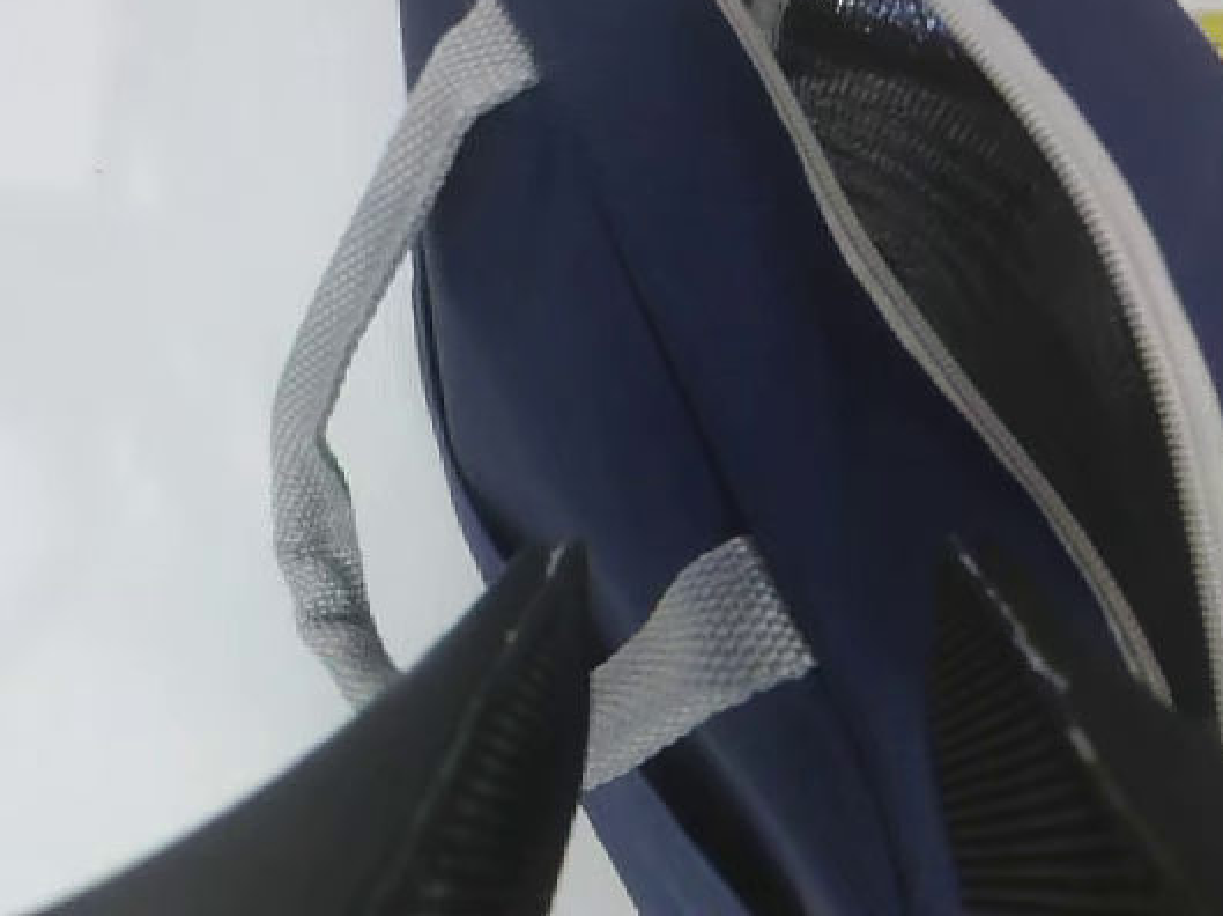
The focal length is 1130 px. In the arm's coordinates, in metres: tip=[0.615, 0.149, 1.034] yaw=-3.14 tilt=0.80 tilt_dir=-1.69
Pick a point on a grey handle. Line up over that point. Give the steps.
Grey handle: pixel (692, 648)
Spot straight below the gripper: (727, 696)
Offset right in the image ≈ -0.005 m
Offset up in the image ≈ 0.006 m
Image right, in the arm's axes = (cos(yaw), sin(yaw)) = (cos(-3.14), sin(-3.14)) = (-1.000, -0.002)
Image up, in the arm's axes = (-sin(yaw), cos(yaw)) = (0.002, -1.000)
Move = offset right × image right + offset up × image up = -0.005 × (-1.000, -0.002) + 0.006 × (0.002, -1.000) = (0.005, -0.006) m
New position = tip + move = (0.615, 0.149) + (0.005, -0.006) = (0.620, 0.143) m
Distance to move = √(0.005² + (-0.006)²) = 0.008 m
Already lined up (within 0.02 m)? 0.008 < 0.02, so yes
